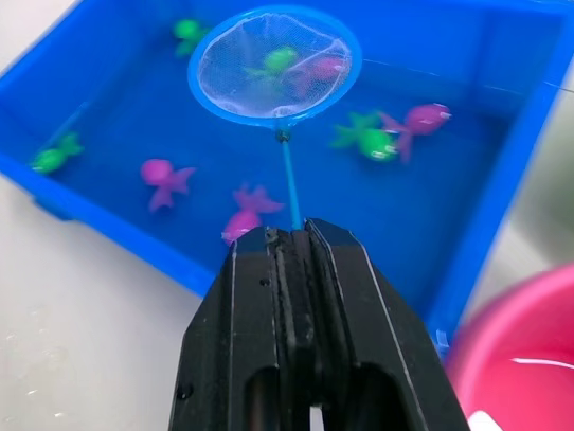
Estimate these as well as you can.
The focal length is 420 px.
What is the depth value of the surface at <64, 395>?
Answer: 227 mm
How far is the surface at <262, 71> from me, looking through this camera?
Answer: 189 mm
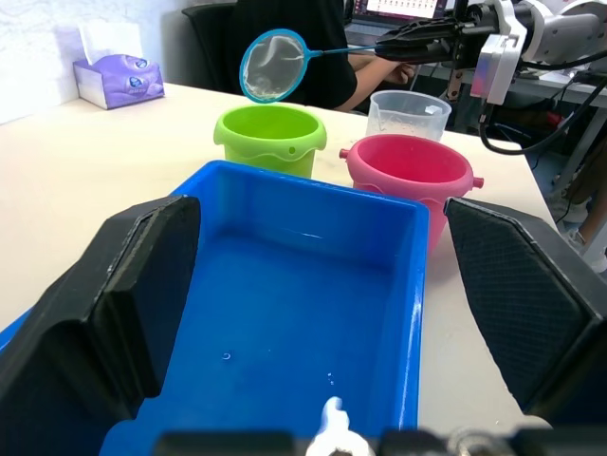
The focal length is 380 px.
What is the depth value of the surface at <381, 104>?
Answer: 389 mm
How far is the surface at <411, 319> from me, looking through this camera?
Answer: 199 mm
